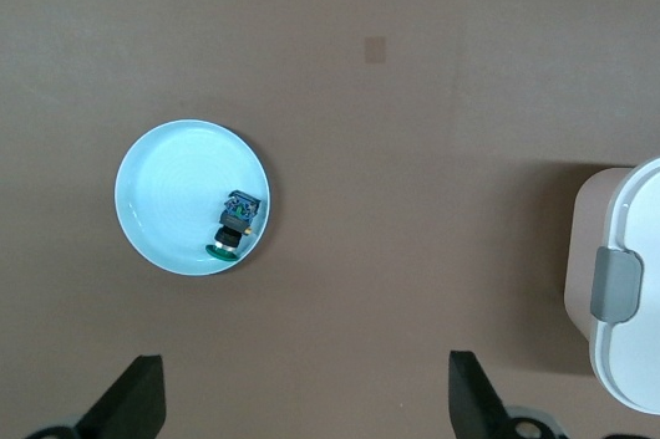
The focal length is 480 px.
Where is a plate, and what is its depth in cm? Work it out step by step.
Pixel: (179, 173)
Edges: (192, 120), (192, 275)
Span in the image = 275 - 120 = 155 px
Actual span ≈ 18.4 cm
Depth = focal length * actual span / span in the image = 480 * 18.4 / 155 = 57.0 cm
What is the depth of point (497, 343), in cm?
58.0
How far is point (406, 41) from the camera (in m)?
0.552
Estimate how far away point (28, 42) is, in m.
0.573
